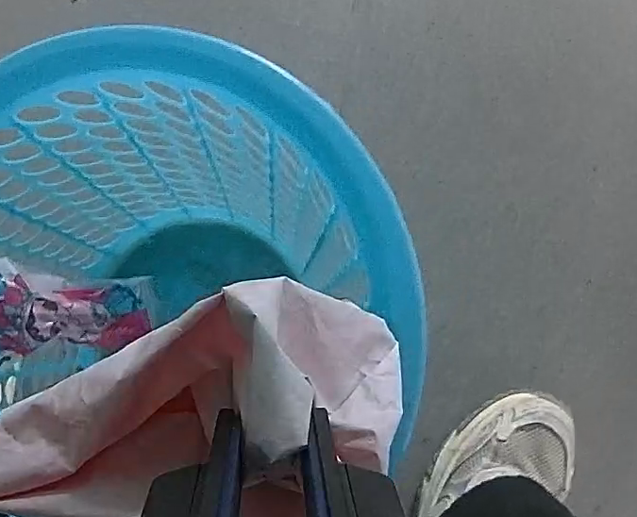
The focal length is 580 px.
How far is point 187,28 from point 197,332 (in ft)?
1.50

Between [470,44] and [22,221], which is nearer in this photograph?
[22,221]

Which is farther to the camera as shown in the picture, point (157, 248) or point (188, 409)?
point (157, 248)

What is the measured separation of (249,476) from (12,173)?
0.846 feet

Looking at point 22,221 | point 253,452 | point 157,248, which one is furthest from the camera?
point 157,248

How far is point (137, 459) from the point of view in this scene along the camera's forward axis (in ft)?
0.40

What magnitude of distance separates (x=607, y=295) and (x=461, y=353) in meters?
0.15

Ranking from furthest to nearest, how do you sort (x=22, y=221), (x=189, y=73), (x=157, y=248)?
(x=157, y=248), (x=22, y=221), (x=189, y=73)

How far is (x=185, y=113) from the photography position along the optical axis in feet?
0.94

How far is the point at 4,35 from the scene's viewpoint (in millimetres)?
498

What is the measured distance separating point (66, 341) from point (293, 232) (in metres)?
0.21

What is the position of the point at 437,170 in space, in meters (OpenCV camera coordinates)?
(0.101, -0.075, 0.483)

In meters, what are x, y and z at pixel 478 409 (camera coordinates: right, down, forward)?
(0.131, 0.120, 0.444)

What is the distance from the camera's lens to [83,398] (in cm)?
12.2

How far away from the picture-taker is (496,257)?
475 millimetres

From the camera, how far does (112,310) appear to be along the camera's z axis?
22.7cm

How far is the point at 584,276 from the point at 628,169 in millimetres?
116

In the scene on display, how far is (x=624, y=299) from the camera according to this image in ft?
1.55

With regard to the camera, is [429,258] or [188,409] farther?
[429,258]

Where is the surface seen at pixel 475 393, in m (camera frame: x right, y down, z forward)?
(0.131, 0.110, 0.460)

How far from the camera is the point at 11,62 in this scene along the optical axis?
0.762ft

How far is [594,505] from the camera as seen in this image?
449 mm

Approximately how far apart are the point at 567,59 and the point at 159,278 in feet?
1.40
